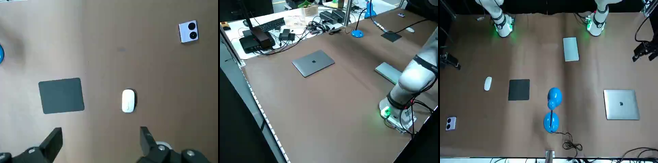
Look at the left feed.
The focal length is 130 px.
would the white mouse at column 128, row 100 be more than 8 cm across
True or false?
false
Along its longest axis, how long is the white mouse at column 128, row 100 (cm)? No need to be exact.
11
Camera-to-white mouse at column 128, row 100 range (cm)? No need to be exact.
61
